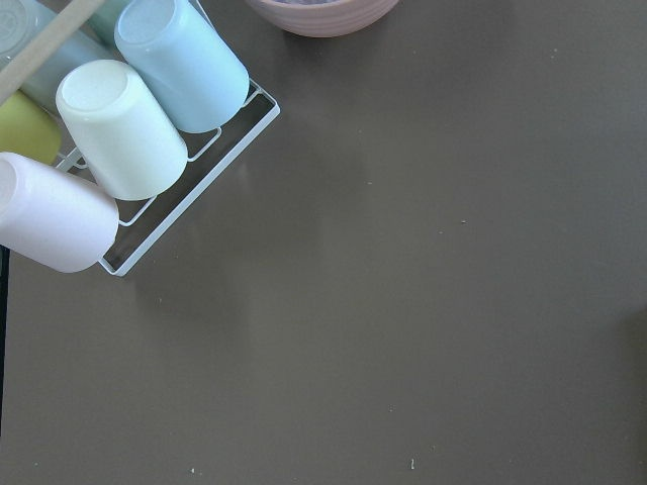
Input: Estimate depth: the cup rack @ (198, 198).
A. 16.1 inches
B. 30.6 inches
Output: A.
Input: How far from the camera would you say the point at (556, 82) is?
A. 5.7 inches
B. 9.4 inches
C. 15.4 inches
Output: C.
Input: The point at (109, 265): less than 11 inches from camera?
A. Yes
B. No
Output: B.
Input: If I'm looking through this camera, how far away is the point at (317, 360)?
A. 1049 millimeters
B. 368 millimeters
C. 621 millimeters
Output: B.
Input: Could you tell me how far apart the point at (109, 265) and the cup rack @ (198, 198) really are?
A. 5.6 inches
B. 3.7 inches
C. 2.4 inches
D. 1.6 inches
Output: B.
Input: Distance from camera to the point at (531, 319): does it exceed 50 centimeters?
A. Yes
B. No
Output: B.
